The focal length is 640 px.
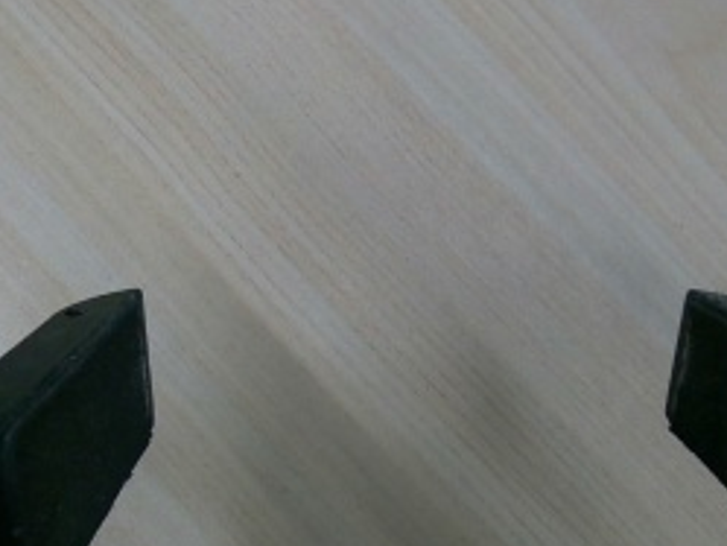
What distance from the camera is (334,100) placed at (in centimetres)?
13.8

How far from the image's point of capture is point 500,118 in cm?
14.0

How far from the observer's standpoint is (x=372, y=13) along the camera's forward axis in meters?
0.14

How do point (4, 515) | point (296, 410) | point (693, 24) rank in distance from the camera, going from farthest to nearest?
point (693, 24) → point (296, 410) → point (4, 515)

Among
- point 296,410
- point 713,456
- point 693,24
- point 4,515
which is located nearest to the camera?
point 4,515

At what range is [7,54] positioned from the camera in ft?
0.44

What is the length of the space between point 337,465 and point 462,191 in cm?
6.3

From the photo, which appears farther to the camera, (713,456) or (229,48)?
(229,48)

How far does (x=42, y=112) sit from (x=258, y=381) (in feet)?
0.24

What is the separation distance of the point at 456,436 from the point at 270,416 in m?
0.04

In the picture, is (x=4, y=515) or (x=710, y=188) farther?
(x=710, y=188)

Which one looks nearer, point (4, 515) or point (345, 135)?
point (4, 515)

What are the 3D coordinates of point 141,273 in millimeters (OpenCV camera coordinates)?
(-45, 0, 128)

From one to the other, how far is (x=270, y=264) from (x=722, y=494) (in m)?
0.10

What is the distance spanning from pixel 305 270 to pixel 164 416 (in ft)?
0.13

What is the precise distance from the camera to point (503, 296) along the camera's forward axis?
5.26 inches

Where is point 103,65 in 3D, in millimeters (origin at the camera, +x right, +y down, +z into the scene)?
(-55, -44, 134)

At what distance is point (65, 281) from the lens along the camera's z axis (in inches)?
4.97

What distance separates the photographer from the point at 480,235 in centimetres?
13.5

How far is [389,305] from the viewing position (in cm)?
13.1

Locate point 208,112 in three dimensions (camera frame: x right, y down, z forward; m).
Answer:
(-0.033, -0.034, 0.135)

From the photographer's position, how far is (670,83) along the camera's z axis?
0.14 m

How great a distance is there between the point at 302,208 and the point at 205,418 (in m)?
0.05
